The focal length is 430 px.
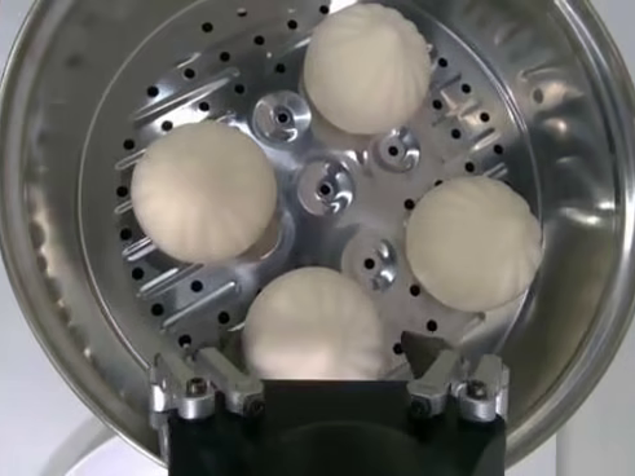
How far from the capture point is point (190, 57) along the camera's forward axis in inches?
10.21

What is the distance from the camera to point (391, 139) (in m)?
0.270

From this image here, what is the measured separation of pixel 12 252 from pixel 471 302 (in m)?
0.219

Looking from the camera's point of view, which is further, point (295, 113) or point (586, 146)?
point (295, 113)

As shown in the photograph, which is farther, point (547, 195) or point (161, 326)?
point (547, 195)

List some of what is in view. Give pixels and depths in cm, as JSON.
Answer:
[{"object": "steamed baozi", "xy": [313, 324], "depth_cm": 23.6}, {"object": "steamer", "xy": [53, 195], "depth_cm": 19.6}]

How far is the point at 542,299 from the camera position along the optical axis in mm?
240

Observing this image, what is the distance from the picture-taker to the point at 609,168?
21.4 cm

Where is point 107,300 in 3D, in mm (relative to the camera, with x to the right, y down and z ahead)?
(-109, 33, 218)

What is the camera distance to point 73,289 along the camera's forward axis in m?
0.190

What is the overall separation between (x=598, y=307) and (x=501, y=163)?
0.112m

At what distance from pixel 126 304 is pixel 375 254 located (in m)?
0.143

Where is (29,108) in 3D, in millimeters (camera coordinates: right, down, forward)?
(-123, -55, 178)

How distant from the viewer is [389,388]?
16.1cm

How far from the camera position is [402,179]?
26.7cm

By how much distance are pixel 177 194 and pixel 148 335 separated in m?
0.078

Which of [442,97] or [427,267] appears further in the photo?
[442,97]

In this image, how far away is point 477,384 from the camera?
15.7cm
